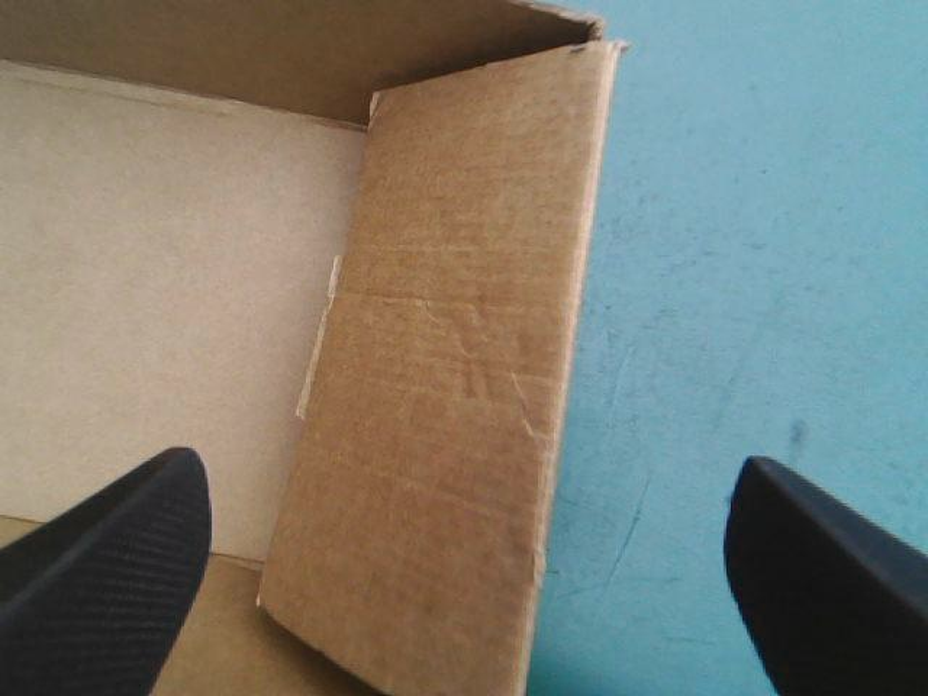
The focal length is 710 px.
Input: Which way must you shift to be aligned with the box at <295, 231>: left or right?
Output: Left, I think.
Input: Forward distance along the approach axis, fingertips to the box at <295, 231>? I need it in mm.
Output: Around 182 mm forward.
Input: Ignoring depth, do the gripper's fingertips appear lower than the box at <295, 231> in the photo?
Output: Yes.
